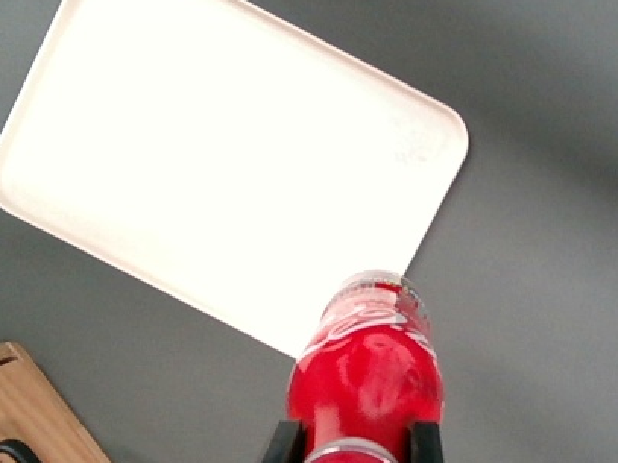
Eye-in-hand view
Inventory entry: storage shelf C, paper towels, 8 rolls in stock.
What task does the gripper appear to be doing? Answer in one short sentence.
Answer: It seems to be moving a drink container to or from a flat rectangular tray or board.
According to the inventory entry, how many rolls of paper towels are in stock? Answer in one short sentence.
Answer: There are 8 rolls of paper towels in stock.
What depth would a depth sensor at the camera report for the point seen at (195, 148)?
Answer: ~556 millimetres
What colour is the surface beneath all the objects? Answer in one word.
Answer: Grey
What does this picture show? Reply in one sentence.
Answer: A gripper holds a red Coca-Cola container near a white rectangular tray or board on a grey surface, with part of a wooden object at the lower left.
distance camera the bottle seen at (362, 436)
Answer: ~138 millimetres
